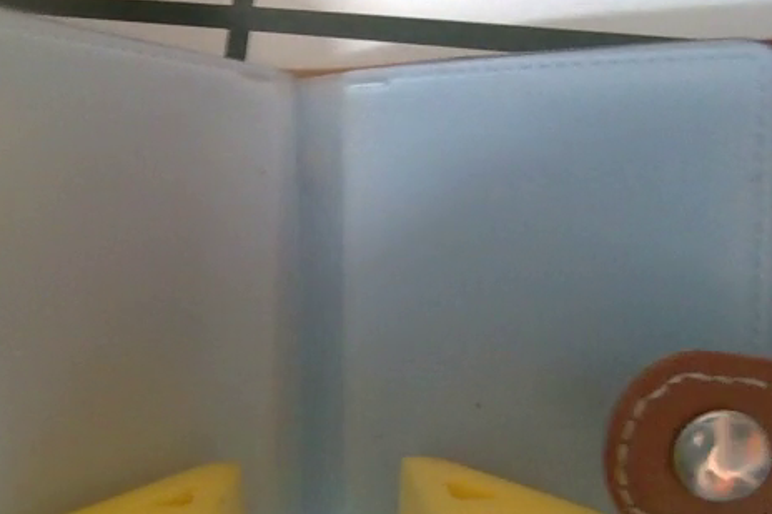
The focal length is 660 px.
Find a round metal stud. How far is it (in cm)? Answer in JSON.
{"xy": [724, 456], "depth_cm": 8.0}
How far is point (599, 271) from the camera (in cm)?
9.1
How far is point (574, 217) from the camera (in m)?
0.09
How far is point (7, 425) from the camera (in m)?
0.07
